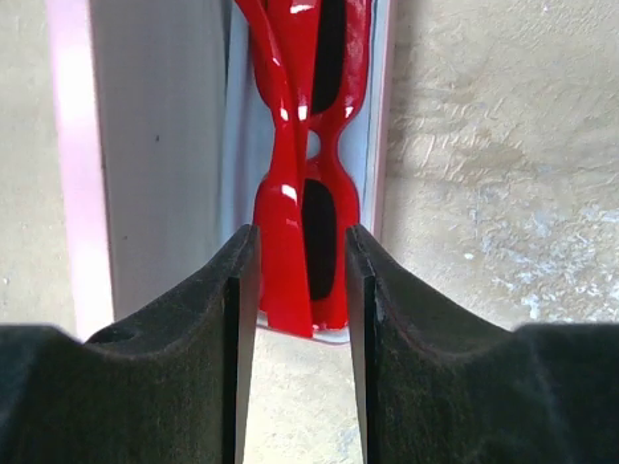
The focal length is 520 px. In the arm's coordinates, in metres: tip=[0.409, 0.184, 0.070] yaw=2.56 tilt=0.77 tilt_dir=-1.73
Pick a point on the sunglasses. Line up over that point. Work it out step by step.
Sunglasses: at (286, 202)
Where the gripper would land: (350, 197)
Gap right in the image ≈ -0.019 m
Gap up in the image ≈ 0.001 m
Image right, in the arm's axes = (cos(yaw), sin(yaw)) = (cos(2.56), sin(2.56)) = (-0.836, 0.549)
Image up, in the arm's axes = (-sin(yaw), cos(yaw)) = (-0.549, -0.836)
Move = gap right × image right + gap up × image up = -0.019 × (-0.836, 0.549) + 0.001 × (-0.549, -0.836) = (0.015, -0.011) m
New position = tip + move = (0.409, 0.184) + (0.015, -0.011) = (0.424, 0.173) m
Distance to move = √(0.015² + (-0.011)²) = 0.019 m
Lined up before the move (within 0.02 m)? 0.019 < 0.02, so yes
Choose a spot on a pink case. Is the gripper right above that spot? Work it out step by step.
Pink case: at (145, 93)
Where the gripper would land: (350, 197)
Gap right in the image ≈ -0.052 m
Gap up in the image ≈ 0.040 m
Image right, in the arm's axes = (cos(yaw), sin(yaw)) = (cos(2.56), sin(2.56)) = (-0.836, 0.549)
Image up, in the arm's axes = (-sin(yaw), cos(yaw)) = (-0.549, -0.836)
Move = gap right × image right + gap up × image up = -0.052 × (-0.836, 0.549) + 0.040 × (-0.549, -0.836) = (0.022, -0.062) m
New position = tip + move = (0.409, 0.184) + (0.022, -0.062) = (0.431, 0.122) m
Distance to move = √(0.022² + (-0.062)²) = 0.066 m
Lined up (within 0.02 m)? 0.066 ≥ 0.02, so no
